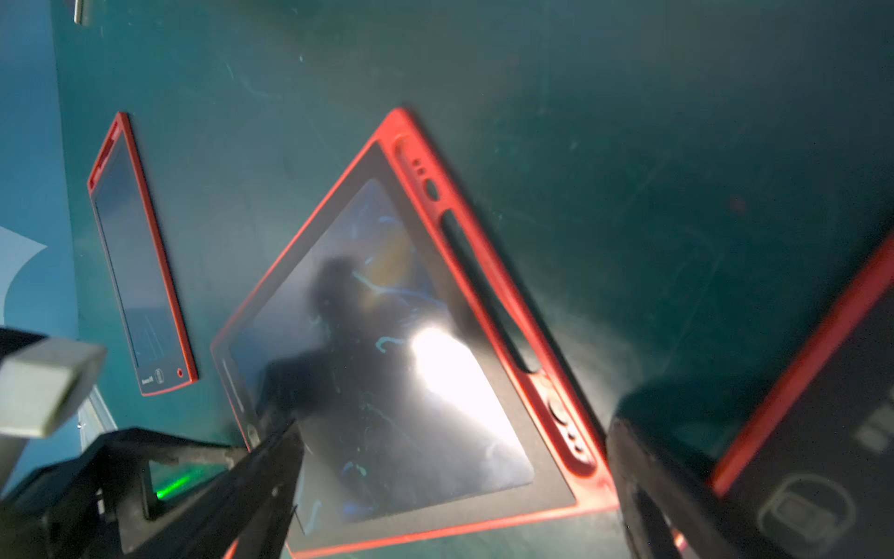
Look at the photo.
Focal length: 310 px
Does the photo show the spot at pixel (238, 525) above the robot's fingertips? no
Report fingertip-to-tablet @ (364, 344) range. 7.0 centimetres
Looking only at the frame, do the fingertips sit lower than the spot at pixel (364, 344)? yes
